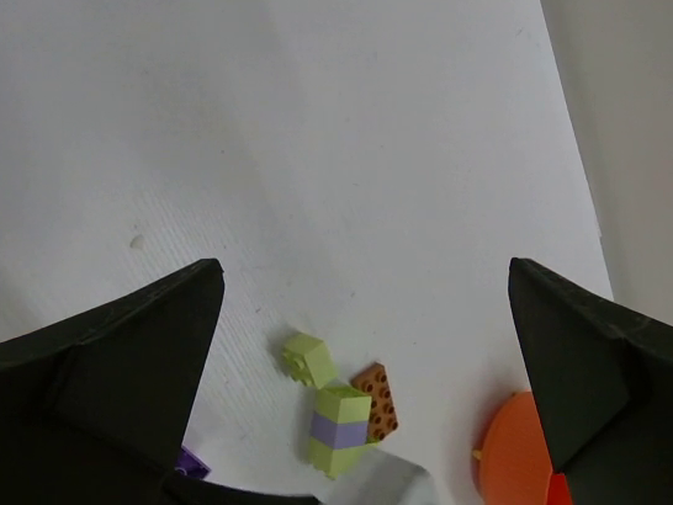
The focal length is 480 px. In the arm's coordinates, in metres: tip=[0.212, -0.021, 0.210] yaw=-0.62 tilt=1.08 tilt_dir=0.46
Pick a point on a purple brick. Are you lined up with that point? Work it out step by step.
Purple brick: at (337, 436)
Going straight down, the gripper lands at: (155, 242)
Gap right in the picture ≈ 0.121 m
Gap up in the picture ≈ -0.151 m
Picture right, in the arm's axes = (cos(yaw), sin(yaw)) = (cos(-0.62), sin(-0.62)) = (0.814, -0.581)
Picture up, in the arm's axes = (-sin(yaw), cos(yaw)) = (0.581, 0.814)
Move = gap right × picture right + gap up × picture up = 0.121 × (0.814, -0.581) + (-0.151) × (0.581, 0.814) = (0.011, -0.193) m
Target = tip + move = (0.212, -0.021) + (0.011, -0.193) = (0.223, -0.214) m
Distance to move = √(0.011² + (-0.193)²) = 0.193 m
Lined up (within 0.02 m)? 0.193 ≥ 0.02, so no
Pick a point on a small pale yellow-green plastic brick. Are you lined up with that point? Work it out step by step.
Small pale yellow-green plastic brick: at (307, 356)
Going straight down, the gripper lands at: (155, 242)
Gap right in the picture ≈ 0.094 m
Gap up in the picture ≈ -0.084 m
Picture right, in the arm's axes = (cos(yaw), sin(yaw)) = (cos(-0.62), sin(-0.62)) = (0.814, -0.581)
Picture up, in the arm's axes = (-sin(yaw), cos(yaw)) = (0.581, 0.814)
Move = gap right × picture right + gap up × picture up = 0.094 × (0.814, -0.581) + (-0.084) × (0.581, 0.814) = (0.028, -0.123) m
Target = tip + move = (0.212, -0.021) + (0.028, -0.123) = (0.240, -0.144) m
Distance to move = √(0.028² + (-0.123)²) = 0.126 m
Lined up (within 0.02 m)? 0.126 ≥ 0.02, so no
